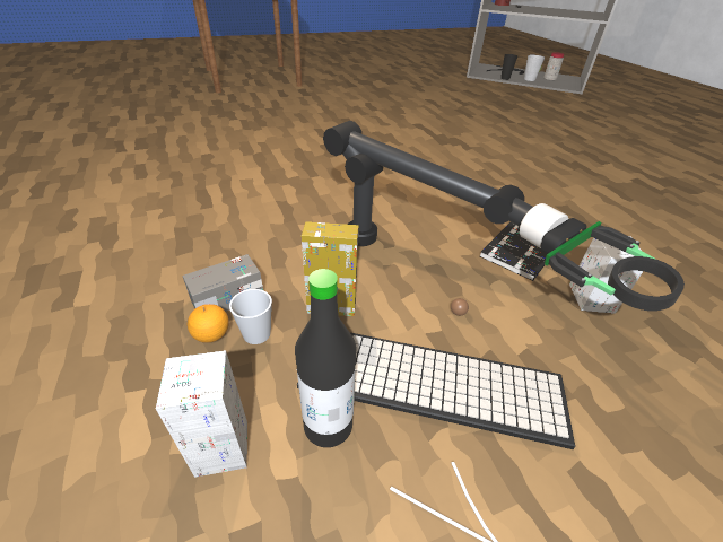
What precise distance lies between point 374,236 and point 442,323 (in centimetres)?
28.6

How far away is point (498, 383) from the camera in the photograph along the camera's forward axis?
656mm

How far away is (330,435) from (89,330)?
506mm

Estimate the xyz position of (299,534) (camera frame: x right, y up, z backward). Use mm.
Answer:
(-77, -332, -496)

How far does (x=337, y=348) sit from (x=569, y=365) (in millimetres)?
484

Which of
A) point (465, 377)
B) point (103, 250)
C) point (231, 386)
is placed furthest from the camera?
point (103, 250)

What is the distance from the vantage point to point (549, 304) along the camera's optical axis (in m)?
0.828

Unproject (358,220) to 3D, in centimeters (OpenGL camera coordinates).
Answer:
(-0.7, 11.8, -92.4)

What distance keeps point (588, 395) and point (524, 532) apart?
0.867ft

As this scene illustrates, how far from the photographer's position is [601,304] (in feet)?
2.628

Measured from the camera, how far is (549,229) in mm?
688

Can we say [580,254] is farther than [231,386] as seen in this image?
Yes

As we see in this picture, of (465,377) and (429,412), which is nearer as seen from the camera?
(429,412)

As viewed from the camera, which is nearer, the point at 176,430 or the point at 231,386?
the point at 176,430

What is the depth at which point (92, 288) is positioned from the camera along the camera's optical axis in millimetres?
814

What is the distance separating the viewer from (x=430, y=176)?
798 millimetres

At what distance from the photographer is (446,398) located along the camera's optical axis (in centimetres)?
63.2

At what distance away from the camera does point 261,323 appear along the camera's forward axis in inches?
26.87

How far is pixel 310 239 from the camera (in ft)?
2.180

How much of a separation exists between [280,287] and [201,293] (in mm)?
167

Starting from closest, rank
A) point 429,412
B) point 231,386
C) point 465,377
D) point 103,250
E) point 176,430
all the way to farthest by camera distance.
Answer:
point 176,430
point 231,386
point 429,412
point 465,377
point 103,250

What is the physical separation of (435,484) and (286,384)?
0.905ft

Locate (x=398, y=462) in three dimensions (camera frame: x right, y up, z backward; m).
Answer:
(0.053, -0.276, -0.569)
